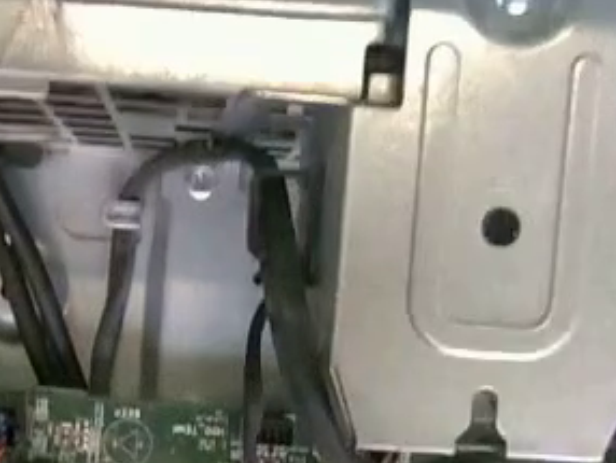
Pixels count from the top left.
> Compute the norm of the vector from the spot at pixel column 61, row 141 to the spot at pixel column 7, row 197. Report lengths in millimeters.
Estimated: 21 millimeters.
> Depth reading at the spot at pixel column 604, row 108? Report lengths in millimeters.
Looks like 140 millimeters.
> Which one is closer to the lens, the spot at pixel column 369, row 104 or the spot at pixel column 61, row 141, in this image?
The spot at pixel column 369, row 104, by the look of it.
